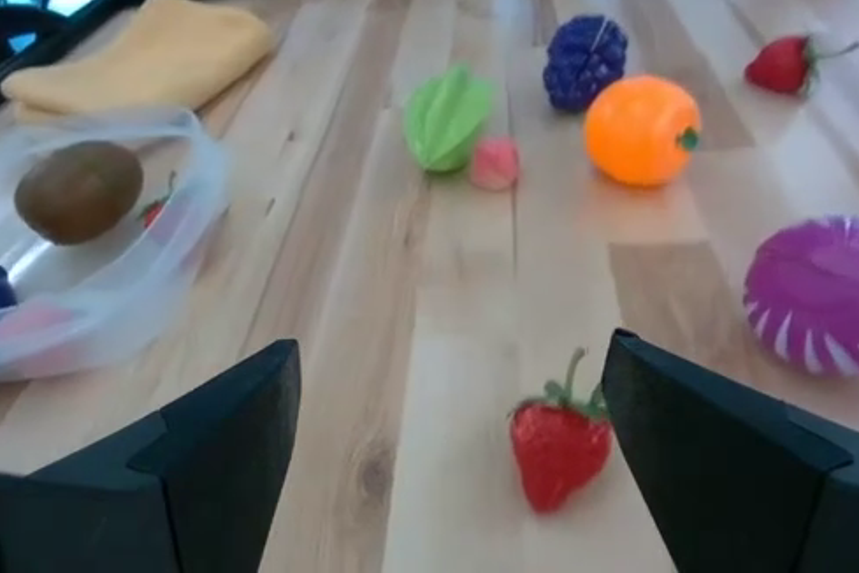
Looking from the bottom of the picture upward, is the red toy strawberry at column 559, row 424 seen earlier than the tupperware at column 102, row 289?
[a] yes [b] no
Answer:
[a] yes
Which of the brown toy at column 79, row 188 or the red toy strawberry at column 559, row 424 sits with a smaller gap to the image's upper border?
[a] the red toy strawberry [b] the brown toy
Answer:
[b] the brown toy
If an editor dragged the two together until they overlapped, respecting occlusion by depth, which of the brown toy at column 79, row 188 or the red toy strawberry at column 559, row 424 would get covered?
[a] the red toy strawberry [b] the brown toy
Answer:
[b] the brown toy
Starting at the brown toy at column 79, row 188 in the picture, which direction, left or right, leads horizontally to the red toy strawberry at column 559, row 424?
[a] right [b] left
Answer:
[a] right
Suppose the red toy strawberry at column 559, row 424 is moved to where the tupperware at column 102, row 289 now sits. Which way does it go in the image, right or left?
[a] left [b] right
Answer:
[a] left
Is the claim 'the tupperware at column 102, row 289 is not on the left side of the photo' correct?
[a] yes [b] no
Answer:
[b] no
